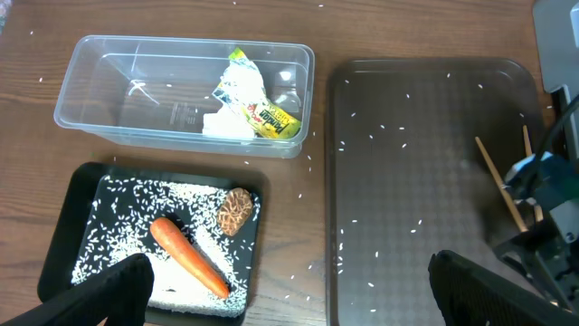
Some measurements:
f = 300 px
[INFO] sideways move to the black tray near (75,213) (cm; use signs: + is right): -30.3
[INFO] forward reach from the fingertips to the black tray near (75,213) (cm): 26.3
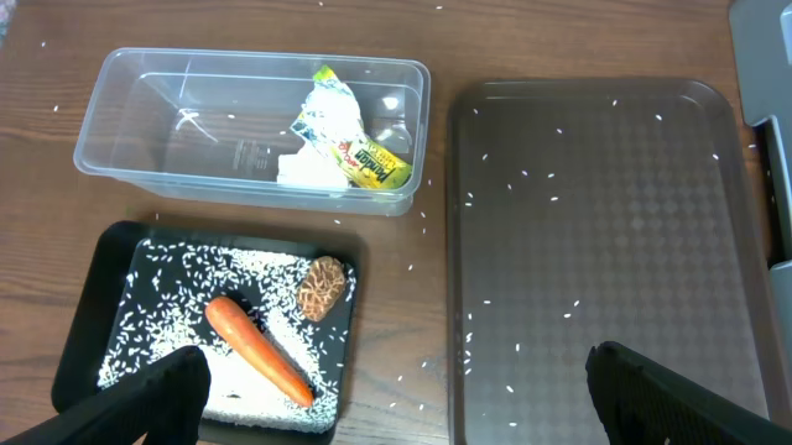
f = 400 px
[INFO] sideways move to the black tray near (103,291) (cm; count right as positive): -30.3
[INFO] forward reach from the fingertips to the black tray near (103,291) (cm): 26.3
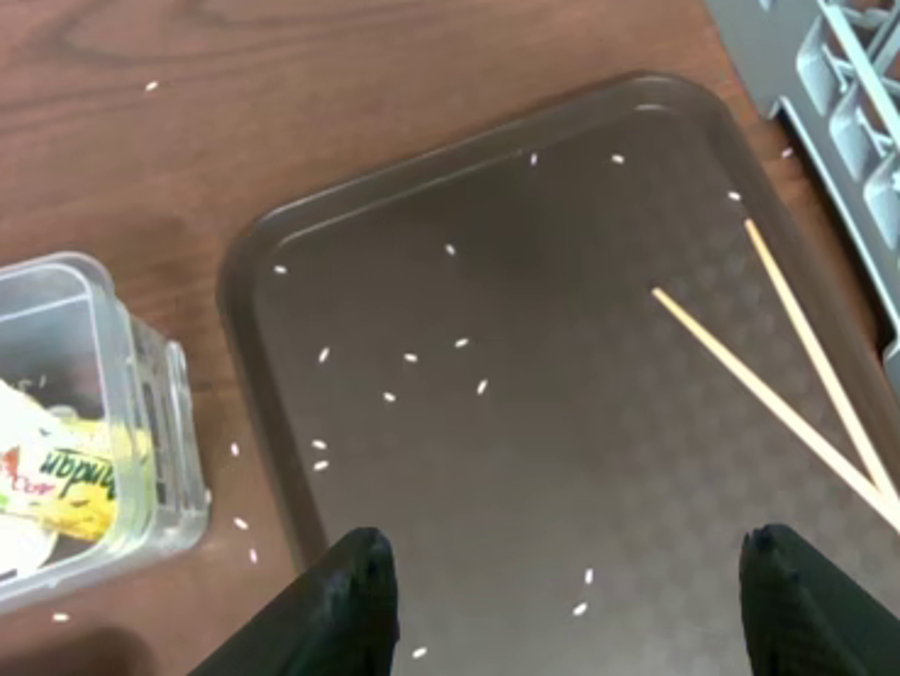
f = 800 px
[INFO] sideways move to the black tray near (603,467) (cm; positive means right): +1.7
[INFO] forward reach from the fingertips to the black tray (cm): 24.6
